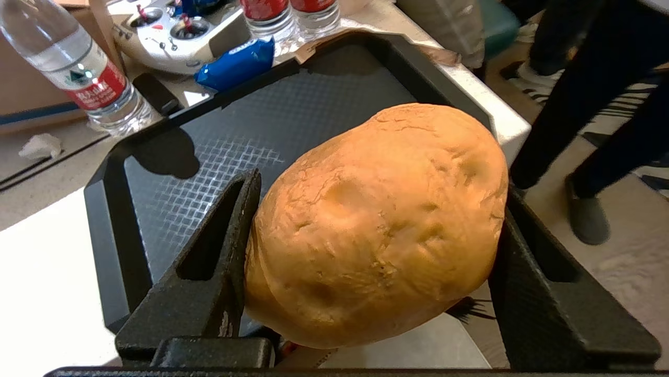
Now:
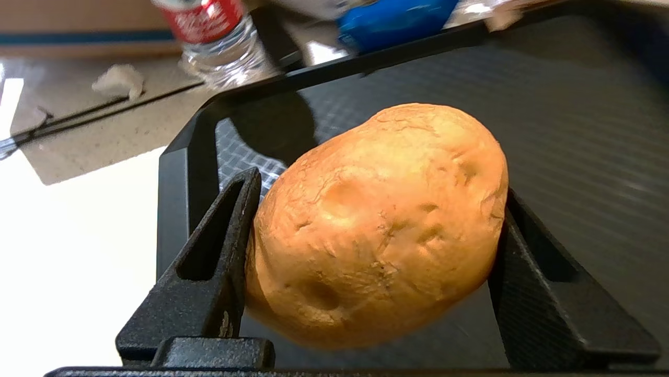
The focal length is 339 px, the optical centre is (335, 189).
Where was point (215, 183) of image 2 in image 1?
[128, 199]
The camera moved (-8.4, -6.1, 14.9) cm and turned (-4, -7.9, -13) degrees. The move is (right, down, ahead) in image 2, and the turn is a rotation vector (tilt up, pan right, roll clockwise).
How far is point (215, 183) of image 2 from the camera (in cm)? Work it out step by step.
Same point in image 1: (128, 199)
Lens distortion: small
Without the rotation = (128, 199) rotated by (4, 7.9, 13) degrees = (192, 137)
Disparity in y = 137 - 183 = -46 px
Pixels from centre = 137 - 189 = -52 px
Depth = (focal length * move down - pixels from centre * move ahead) / disparity = (339 * (-6.1) - (-52) * 14.9) / (-46) = (-2067.9 - (-774.8)) / (-46) = -1293.1 / (-46) = 28.1 cm
